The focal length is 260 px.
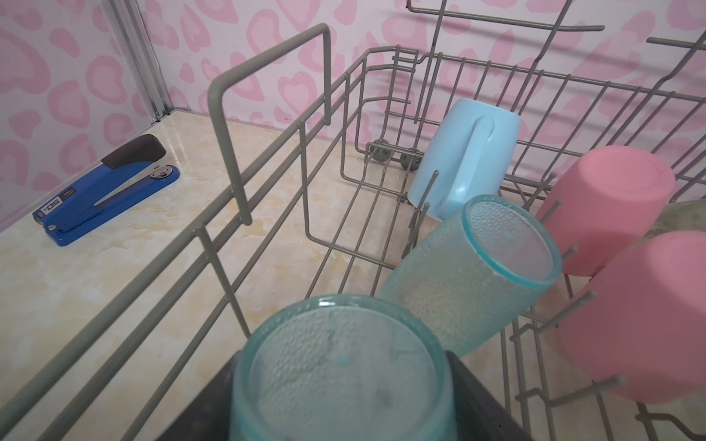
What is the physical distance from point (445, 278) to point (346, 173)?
0.286 m

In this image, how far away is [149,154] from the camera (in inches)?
12.79

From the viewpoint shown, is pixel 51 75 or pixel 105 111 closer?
pixel 51 75

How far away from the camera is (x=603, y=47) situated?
14.26 inches

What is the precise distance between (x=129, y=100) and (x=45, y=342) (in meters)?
0.432

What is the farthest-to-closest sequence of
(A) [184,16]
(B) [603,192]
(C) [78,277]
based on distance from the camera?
(A) [184,16], (C) [78,277], (B) [603,192]

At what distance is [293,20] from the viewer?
40.0 centimetres

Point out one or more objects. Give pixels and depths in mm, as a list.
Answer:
- blue stapler (109, 185): 300 mm
- light-blue mug (464, 152): 232 mm

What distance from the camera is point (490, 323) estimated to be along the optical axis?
0.499 ft

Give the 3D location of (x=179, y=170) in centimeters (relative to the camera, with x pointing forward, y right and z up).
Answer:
(38.1, -26.0, 7.0)

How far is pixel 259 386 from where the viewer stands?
70 mm

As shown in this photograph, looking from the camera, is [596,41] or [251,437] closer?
[251,437]

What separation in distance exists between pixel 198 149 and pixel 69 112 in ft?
0.646

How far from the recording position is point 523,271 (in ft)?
0.450

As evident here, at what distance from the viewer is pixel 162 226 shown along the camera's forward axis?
1.022 ft

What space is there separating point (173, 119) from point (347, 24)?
0.348m

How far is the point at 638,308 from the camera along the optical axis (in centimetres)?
16.7

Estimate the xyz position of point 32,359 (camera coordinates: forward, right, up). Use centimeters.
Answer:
(20.9, -26.9, -10.9)
